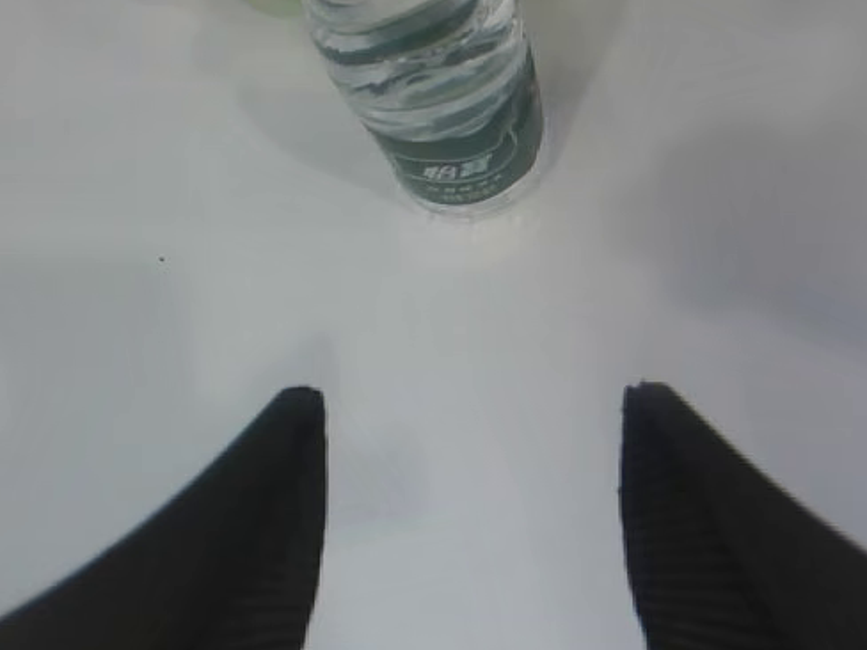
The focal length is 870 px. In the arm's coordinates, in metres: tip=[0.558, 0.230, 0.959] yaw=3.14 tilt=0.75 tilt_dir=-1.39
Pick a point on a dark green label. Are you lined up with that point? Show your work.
Dark green label: pixel (468, 169)
Where the gripper would land, going straight down: (556, 508)
Offset right in the image ~ -0.022 m
Offset up in the image ~ 0.102 m
Image right, in the arm's axes = (cos(yaw), sin(yaw)) = (cos(3.14), sin(3.14)) = (-1.000, 0.002)
Image up, in the arm's axes = (-sin(yaw), cos(yaw)) = (-0.002, -1.000)
Move = offset right * image right + offset up * image up = -0.022 * (-1.000, 0.002) + 0.102 * (-0.002, -1.000) = (0.022, -0.102) m
Target = tip + move = (0.558, 0.230) + (0.022, -0.102) = (0.580, 0.128) m
Distance to move = sqrt(0.022**2 + (-0.102)**2) = 0.104 m
Lined up (within 0.02 m)? 0.104 >= 0.02, so no
